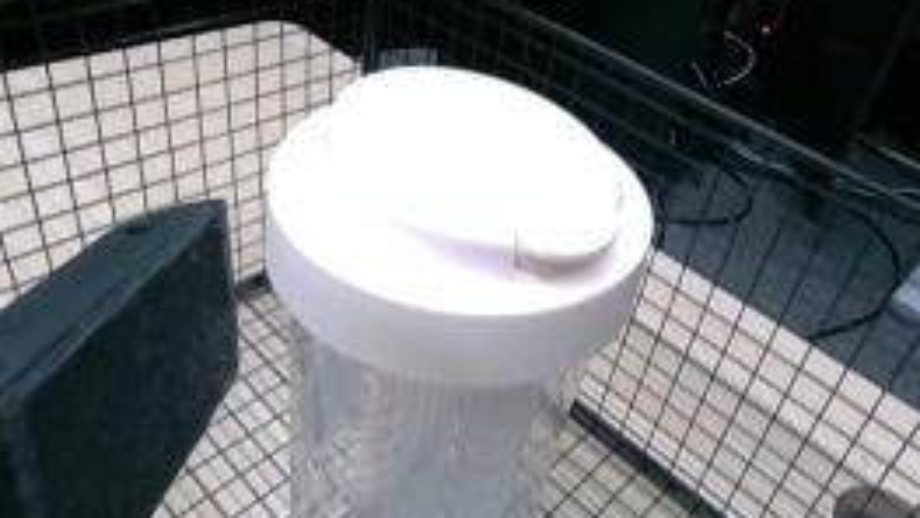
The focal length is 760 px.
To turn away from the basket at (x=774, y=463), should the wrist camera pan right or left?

Left.

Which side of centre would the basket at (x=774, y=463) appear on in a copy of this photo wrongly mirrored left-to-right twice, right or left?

Right.

